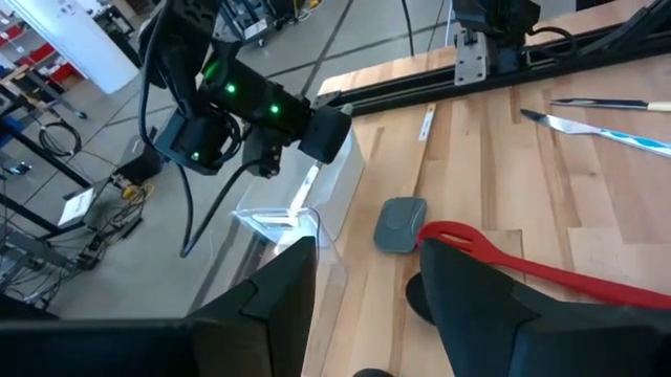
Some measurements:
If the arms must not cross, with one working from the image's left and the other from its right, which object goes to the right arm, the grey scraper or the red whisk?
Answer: the red whisk
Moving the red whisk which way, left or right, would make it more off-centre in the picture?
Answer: right
